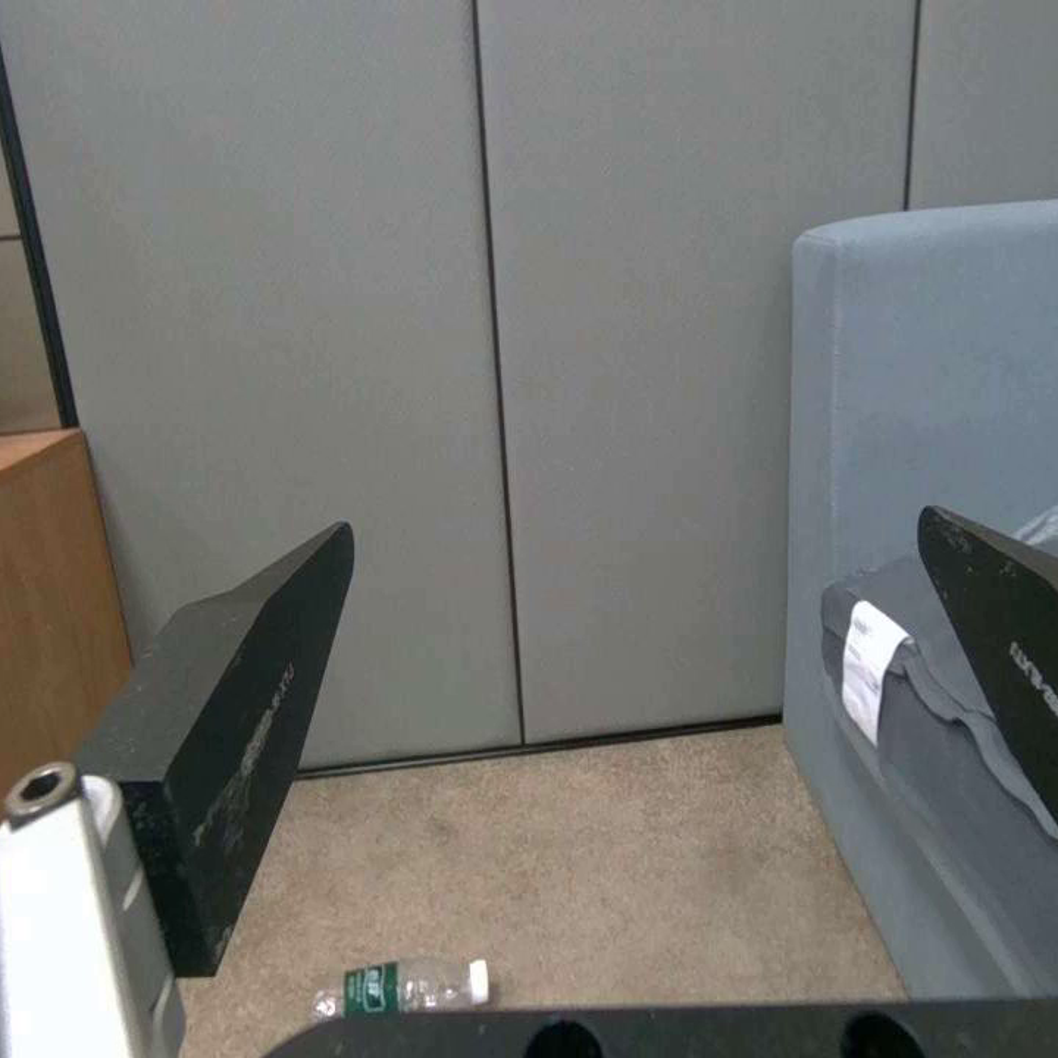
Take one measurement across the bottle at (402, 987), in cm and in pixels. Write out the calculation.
Real span ≈ 18.2 cm
Edge pixels: (316, 994), (490, 980)
Apparent span = √((490 - 316)² + (994 - 980)²) = 175 px
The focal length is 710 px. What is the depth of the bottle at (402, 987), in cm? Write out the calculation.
Depth = focal length · real span / apparent span = 710 · 18.2 / 175 = 73.8 cm
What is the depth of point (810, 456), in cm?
80.0
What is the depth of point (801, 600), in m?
0.916
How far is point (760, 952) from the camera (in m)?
0.747
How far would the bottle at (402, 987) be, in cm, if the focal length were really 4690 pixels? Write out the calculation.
Depth = focal length · real span / apparent span = 4690 · 18.2 / 175 = 487.8 cm
